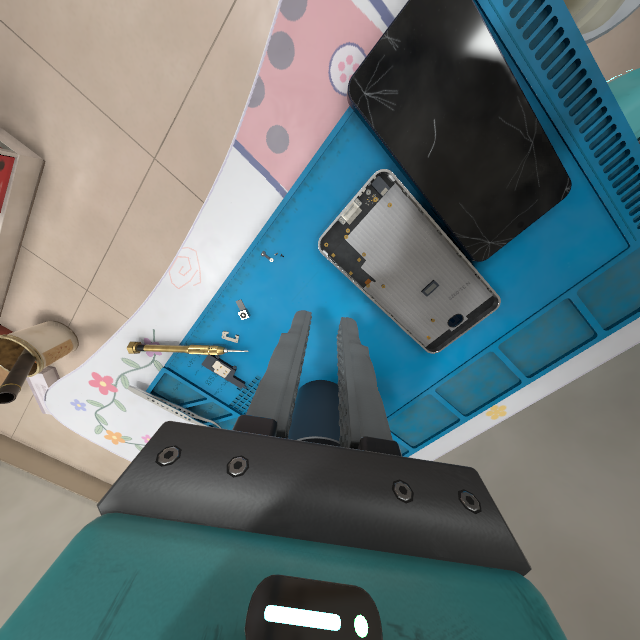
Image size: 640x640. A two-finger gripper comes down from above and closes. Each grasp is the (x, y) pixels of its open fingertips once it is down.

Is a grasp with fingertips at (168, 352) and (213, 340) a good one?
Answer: No

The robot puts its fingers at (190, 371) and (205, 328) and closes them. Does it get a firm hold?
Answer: Yes

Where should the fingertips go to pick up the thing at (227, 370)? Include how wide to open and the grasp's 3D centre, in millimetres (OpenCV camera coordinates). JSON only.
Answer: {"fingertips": [[191, 369], [201, 331]], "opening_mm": 52, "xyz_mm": [-131, 33, 245]}

